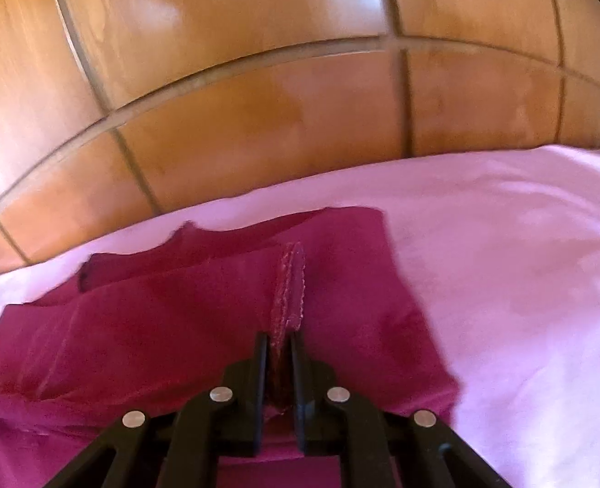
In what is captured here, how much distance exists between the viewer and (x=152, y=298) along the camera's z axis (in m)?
0.166

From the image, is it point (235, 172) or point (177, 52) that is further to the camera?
point (235, 172)

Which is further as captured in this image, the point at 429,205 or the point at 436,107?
the point at 436,107

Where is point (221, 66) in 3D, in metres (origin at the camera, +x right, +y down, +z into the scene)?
(-0.090, -0.224, 0.290)

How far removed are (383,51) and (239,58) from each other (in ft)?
0.603

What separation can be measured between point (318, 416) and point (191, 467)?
3.8 cm

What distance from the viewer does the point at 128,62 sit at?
0.840 ft

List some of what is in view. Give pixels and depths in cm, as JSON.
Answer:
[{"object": "glossy orange-brown wooden panelled headboard", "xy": [229, 116], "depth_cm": 33.5}, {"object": "pale pink sheet", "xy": [504, 258], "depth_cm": 18.2}]

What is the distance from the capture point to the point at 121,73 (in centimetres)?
26.3

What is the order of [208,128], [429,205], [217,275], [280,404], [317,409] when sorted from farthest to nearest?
1. [208,128]
2. [429,205]
3. [217,275]
4. [280,404]
5. [317,409]

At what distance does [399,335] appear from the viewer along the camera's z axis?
12.5 cm

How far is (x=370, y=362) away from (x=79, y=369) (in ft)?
0.603

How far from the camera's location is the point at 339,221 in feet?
0.673

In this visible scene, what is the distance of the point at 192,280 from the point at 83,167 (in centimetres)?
34.6

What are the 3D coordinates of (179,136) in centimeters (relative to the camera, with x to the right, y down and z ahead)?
(-16.0, -15.1, 34.0)

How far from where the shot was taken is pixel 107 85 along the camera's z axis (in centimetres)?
26.8

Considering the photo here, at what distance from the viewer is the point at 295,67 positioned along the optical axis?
30.4cm

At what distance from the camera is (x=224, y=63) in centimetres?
28.9
